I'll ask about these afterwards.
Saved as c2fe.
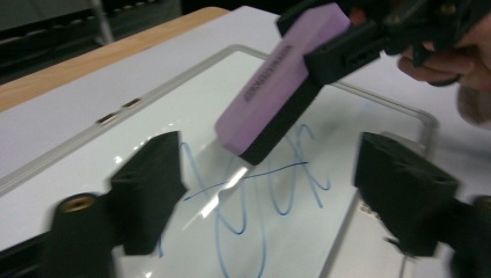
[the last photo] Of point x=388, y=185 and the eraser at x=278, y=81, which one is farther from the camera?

eraser at x=278, y=81

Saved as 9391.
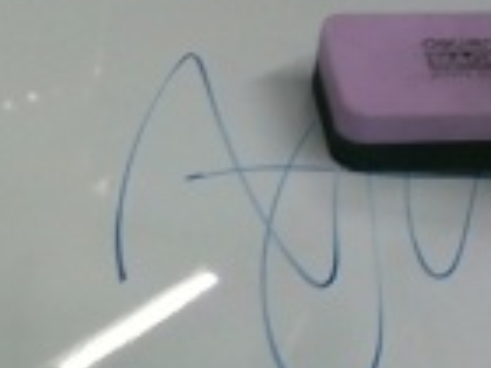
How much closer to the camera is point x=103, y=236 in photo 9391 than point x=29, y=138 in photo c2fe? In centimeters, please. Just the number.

3.6

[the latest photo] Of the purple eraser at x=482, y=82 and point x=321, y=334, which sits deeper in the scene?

purple eraser at x=482, y=82

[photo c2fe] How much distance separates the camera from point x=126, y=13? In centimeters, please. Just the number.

204.8

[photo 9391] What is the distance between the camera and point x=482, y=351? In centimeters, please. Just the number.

22.2

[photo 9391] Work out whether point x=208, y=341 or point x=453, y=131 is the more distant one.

point x=453, y=131

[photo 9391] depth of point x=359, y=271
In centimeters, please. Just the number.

23.1

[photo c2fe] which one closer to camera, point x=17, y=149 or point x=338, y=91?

point x=17, y=149

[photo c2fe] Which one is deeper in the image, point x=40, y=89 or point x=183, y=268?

point x=40, y=89

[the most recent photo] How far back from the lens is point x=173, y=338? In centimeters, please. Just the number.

19.9

